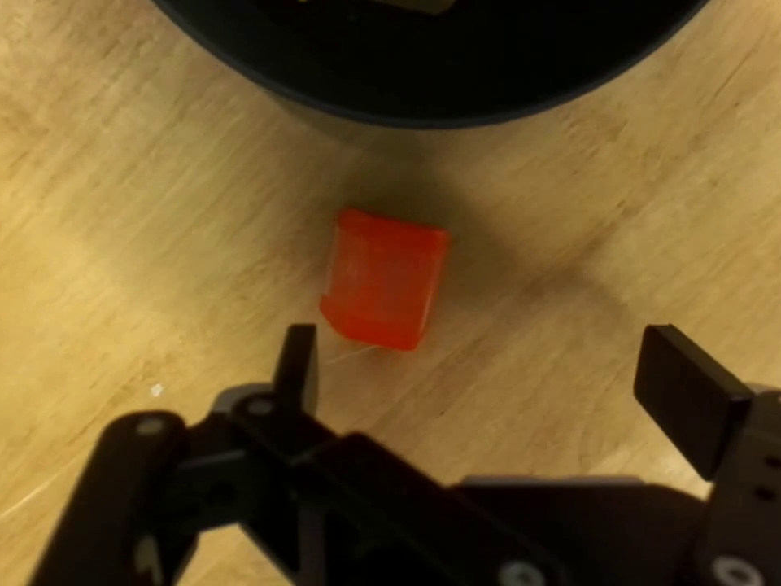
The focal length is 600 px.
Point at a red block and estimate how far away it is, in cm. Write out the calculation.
Pixel: (390, 251)
Endpoints: (368, 342), (395, 220)
Apparent size = sqrt((395 - 368)**2 + (342 - 220)**2) = 125 px
Actual size ~ 3.9 cm
Distance = focal length * actual size / apparent size = 600 * 3.9 / 125 = 18.7 cm
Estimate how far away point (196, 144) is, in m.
0.202
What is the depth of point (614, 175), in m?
0.211
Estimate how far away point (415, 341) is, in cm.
18.9
